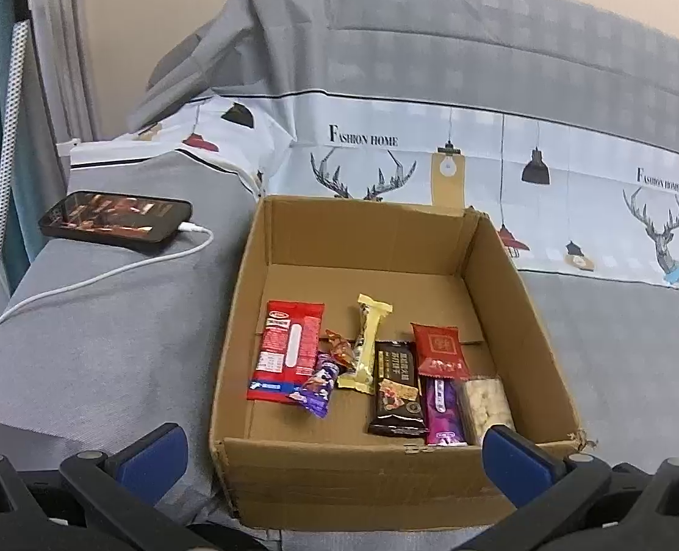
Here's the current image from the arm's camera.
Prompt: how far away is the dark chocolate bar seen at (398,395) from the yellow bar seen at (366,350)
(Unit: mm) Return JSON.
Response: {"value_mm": 60}

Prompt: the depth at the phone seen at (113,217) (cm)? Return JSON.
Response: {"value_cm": 40.4}

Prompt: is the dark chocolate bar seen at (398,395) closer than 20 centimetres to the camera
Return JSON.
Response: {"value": false}

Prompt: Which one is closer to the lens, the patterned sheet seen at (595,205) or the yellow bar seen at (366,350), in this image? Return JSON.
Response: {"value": "yellow bar"}

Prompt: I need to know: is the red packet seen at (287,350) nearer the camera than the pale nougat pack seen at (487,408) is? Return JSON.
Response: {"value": false}

